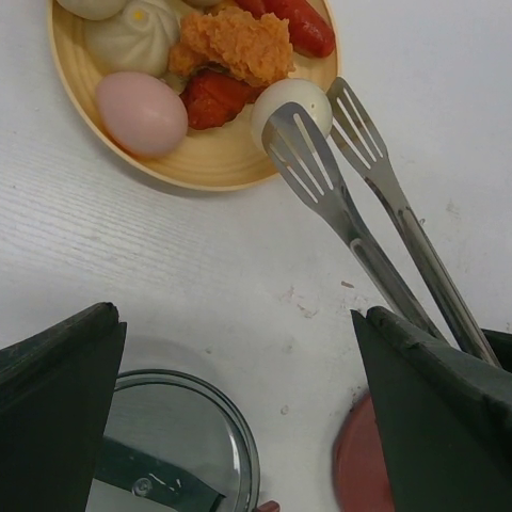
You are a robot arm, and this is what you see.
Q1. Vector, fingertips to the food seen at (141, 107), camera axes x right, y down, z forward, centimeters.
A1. (-6.3, -10.9, 12.4)

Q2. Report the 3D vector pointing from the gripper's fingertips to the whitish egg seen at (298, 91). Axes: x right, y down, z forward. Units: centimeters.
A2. (2.9, -11.3, 11.1)

